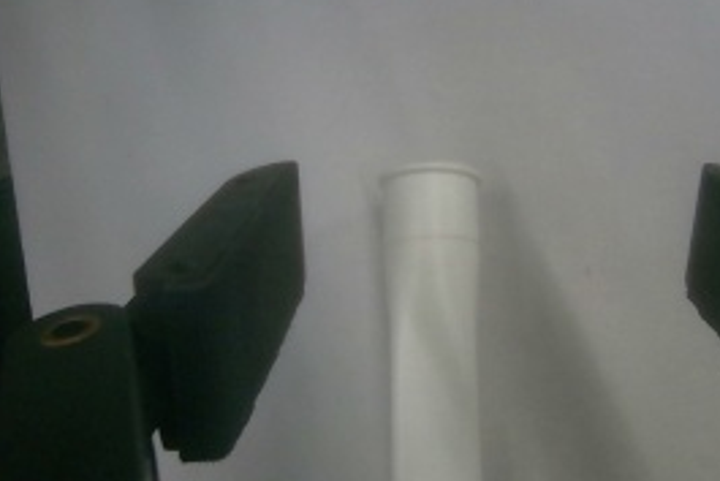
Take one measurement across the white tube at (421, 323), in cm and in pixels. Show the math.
True size ≈ 2.0 cm
Edge pixels: (390, 324), (477, 323)
Size in pixels = √((477 - 390)² + (324 - 323)²) = 87 px
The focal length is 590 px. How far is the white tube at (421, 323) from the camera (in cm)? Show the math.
Depth = focal length × true size / size in pixels = 590 × 2.0 / 87 = 13.6 cm
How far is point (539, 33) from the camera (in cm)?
18.8
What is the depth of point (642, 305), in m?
0.15
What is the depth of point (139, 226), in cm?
16.9
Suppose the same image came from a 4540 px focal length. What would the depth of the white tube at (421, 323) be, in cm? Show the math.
Depth = focal length × true size / size in pixels = 4540 × 2.0 / 87 = 104.4 cm
